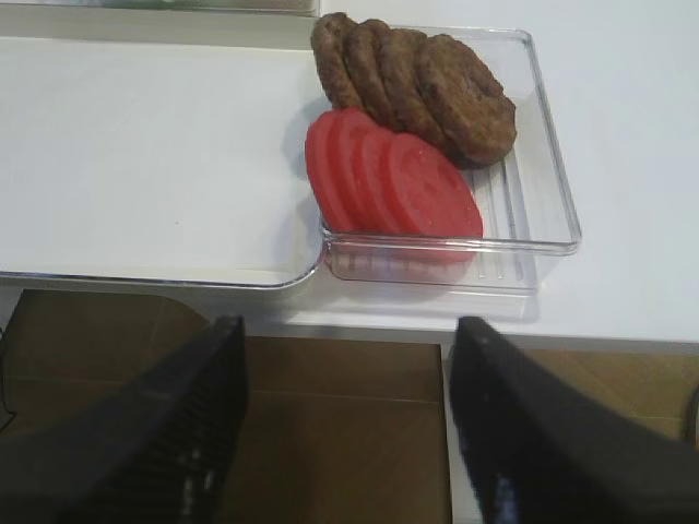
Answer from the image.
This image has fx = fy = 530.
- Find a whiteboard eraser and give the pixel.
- Not in view
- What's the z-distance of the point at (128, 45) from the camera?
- Around 41.9cm
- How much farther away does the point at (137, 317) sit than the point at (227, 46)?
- Around 74.8cm
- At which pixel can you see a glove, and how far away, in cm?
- Can't see any glove
